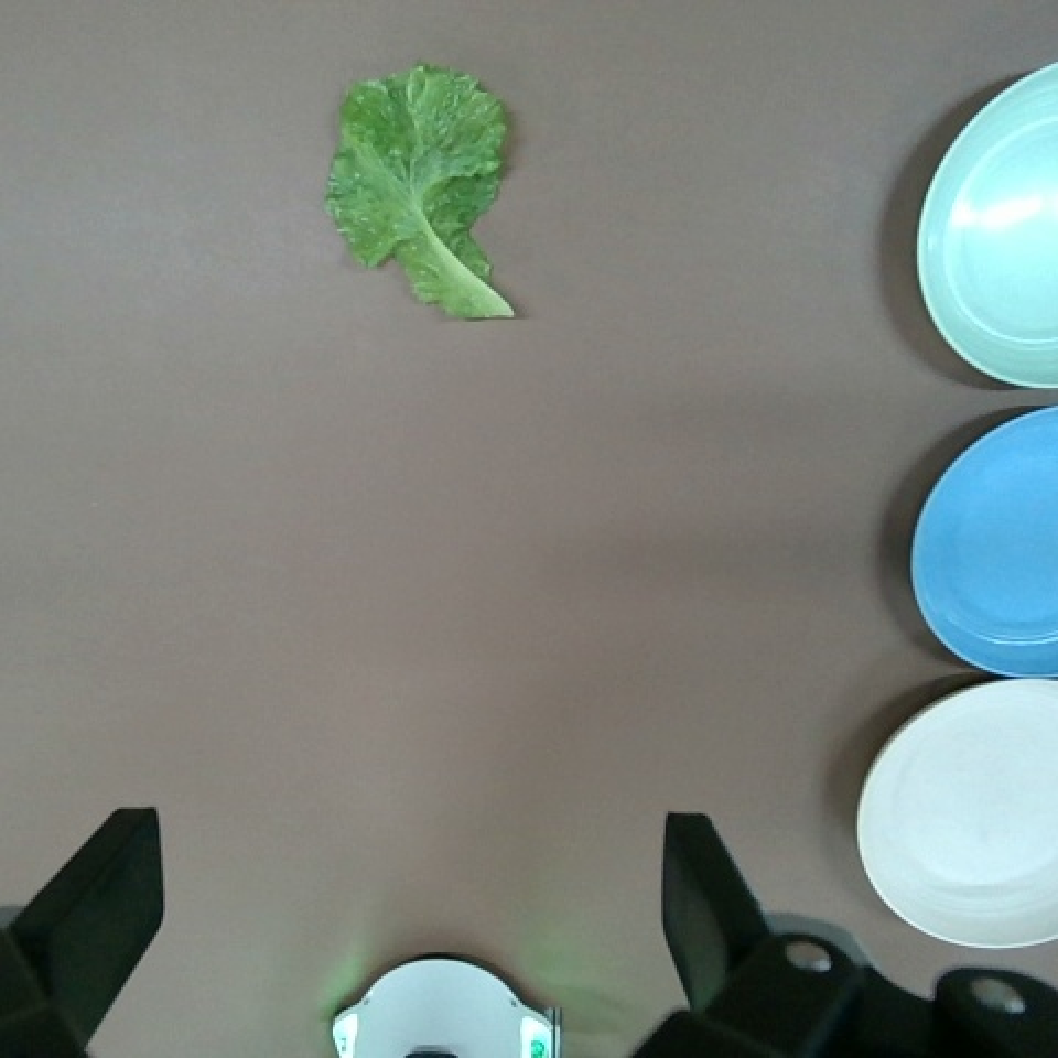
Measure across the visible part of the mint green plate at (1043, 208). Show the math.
Actual size ≈ 19.3 cm
Opposite edges: (1040, 69), (1040, 386)
Apparent size = 386 - 69 = 317 px
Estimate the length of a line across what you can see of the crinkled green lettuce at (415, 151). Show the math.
Actual size ≈ 14.2 cm
Opposite edges: (413, 69), (421, 300)
Apparent size = √((421 - 413)² + (300 - 69)²) = 231 px
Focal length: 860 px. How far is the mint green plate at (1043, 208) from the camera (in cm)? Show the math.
Distance = focal length × actual size / apparent size = 860 × 19.3 / 317 = 52.4 cm
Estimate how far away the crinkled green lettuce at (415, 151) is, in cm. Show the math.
Distance = focal length × actual size / apparent size = 860 × 14.2 / 231 = 52.9 cm
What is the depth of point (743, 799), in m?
0.677
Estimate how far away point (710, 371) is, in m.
0.588
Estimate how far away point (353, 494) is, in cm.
62.1
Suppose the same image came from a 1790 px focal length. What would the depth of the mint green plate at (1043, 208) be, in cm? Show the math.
Distance = focal length × actual size / apparent size = 1790 × 19.3 / 317 = 109.0 cm
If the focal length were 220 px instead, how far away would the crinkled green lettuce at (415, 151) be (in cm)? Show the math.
Distance = focal length × actual size / apparent size = 220 × 14.2 / 231 = 13.5 cm
